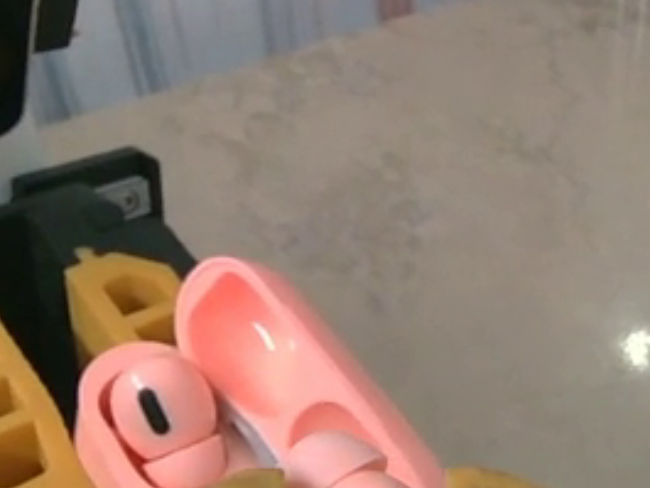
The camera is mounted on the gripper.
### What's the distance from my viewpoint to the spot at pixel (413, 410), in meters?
The spot at pixel (413, 410) sits about 0.500 m away.

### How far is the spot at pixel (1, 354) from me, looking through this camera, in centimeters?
Around 17.6 cm.

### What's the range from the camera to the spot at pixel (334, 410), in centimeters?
14.5 cm.

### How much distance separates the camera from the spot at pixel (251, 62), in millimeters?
829 mm or so.

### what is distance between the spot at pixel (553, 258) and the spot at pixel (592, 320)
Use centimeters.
It comes to 5.1 cm.

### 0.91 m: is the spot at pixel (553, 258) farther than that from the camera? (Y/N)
N

